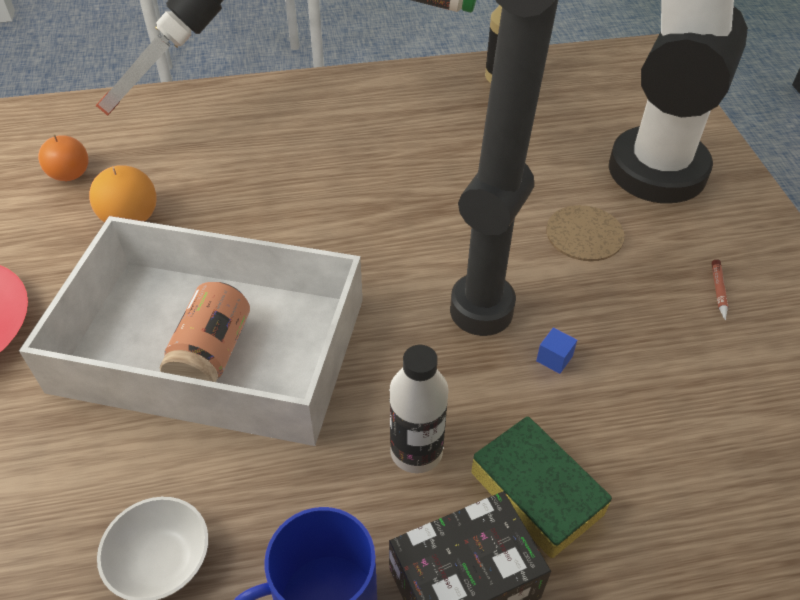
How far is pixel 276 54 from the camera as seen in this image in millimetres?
2354

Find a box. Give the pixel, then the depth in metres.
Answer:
[470, 556], 0.657 metres

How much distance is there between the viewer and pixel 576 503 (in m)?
0.72

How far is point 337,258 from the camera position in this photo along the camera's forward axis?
2.852ft

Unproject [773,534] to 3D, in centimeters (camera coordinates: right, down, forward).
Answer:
(35.1, 22.1, 73.7)

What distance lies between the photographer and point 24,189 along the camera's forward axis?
1.05m

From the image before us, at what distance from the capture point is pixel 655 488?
76.8 cm

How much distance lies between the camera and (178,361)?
0.79 metres

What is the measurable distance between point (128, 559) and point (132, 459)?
4.24 inches

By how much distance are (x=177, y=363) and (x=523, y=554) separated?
15.14 inches

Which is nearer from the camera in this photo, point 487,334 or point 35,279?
point 487,334

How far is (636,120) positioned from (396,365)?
56.8 centimetres

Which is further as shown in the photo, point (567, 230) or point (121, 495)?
point (567, 230)

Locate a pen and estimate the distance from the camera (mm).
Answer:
(720, 287), 926 mm

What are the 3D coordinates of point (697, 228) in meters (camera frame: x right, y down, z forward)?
(0.382, -0.092, 1.007)

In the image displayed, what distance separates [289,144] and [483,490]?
0.59m

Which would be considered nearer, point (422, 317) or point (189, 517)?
point (189, 517)

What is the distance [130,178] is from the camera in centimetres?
95.9

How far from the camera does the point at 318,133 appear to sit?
113.2 cm
